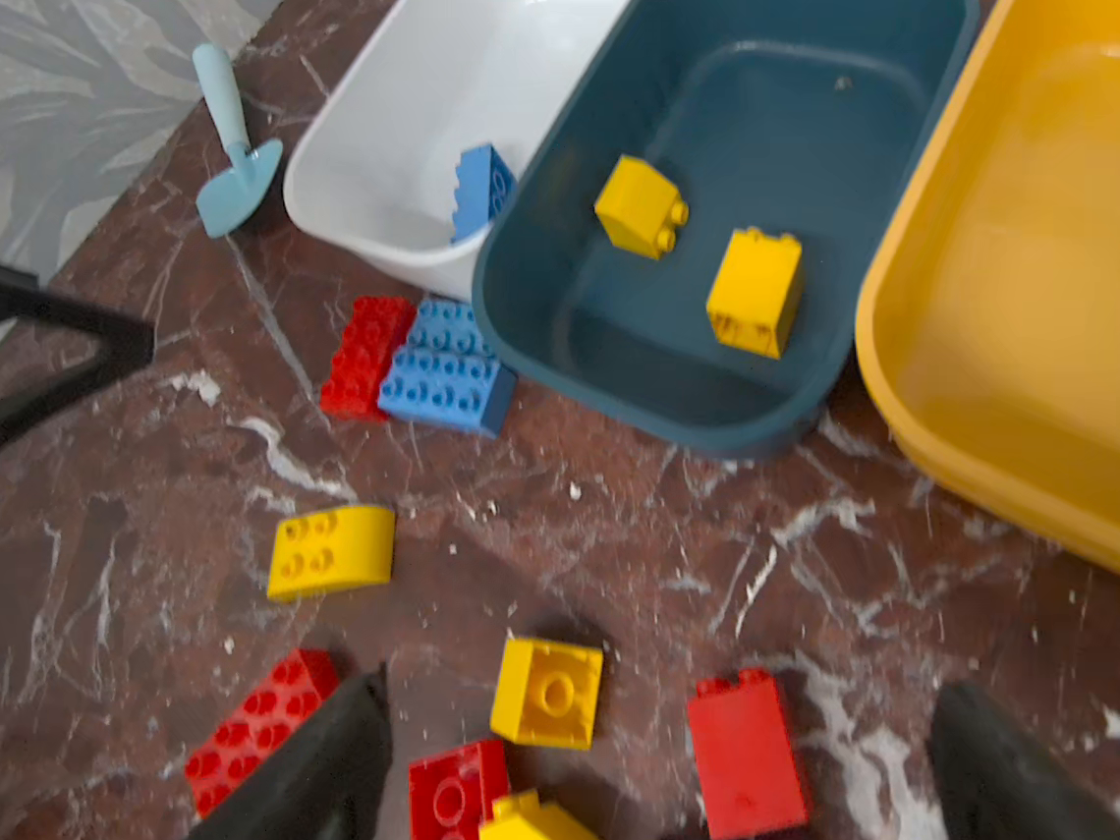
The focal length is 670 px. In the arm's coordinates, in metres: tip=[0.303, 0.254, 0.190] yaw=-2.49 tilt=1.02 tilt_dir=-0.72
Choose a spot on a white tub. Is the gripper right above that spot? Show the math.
White tub: pixel (476, 56)
Going straight down, the gripper lands at: (784, 720)
Gap right in the picture ~ -0.173 m
Gap up in the picture ~ 0.376 m
Picture right, in the arm's axes = (cos(yaw), sin(yaw)) = (cos(-2.49), sin(-2.49)) = (-0.795, -0.606)
Picture up, in the arm's axes = (-sin(yaw), cos(yaw)) = (0.606, -0.795)
Move = gap right * picture right + gap up * picture up = -0.173 * (-0.795, -0.606) + 0.376 * (0.606, -0.795) = (0.365, -0.194) m
Goal = tip + move = (0.303, 0.254) + (0.365, -0.194) = (0.668, 0.060) m
Distance to move = sqrt(0.365**2 + (-0.194)**2) = 0.413 m
Lined up (within 0.02 m)? 0.413 >= 0.02, so no
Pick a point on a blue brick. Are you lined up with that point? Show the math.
Blue brick: pixel (482, 174)
Going straight down, the gripper lands at: (784, 720)
Gap right in the picture ~ -0.139 m
Gap up in the picture ~ 0.250 m
Picture right, in the arm's axes = (cos(yaw), sin(yaw)) = (cos(-2.49), sin(-2.49)) = (-0.795, -0.606)
Picture up, in the arm's axes = (-sin(yaw), cos(yaw)) = (0.606, -0.795)
Move = gap right * picture right + gap up * picture up = -0.139 * (-0.795, -0.606) + 0.250 * (0.606, -0.795) = (0.262, -0.115) m
Goal = tip + move = (0.303, 0.254) + (0.262, -0.115) = (0.565, 0.139) m
Distance to move = sqrt(0.262**2 + (-0.115)**2) = 0.286 m
Lined up (within 0.02 m)? 0.286 >= 0.02, so no
